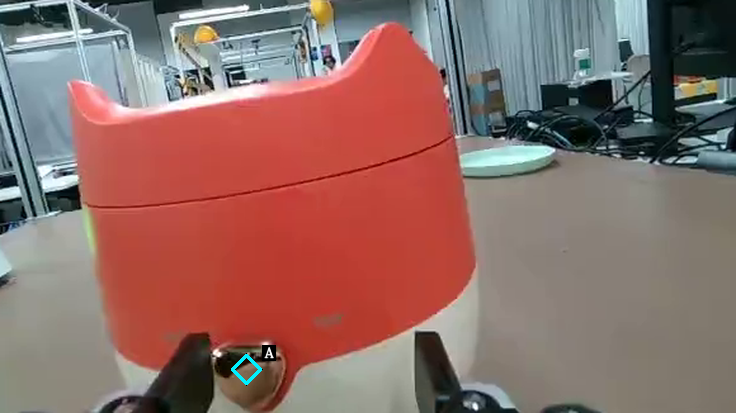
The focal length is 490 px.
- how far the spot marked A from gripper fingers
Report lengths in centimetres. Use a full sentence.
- The distance separating the spot marked A from the fingertips is 2.6 centimetres.
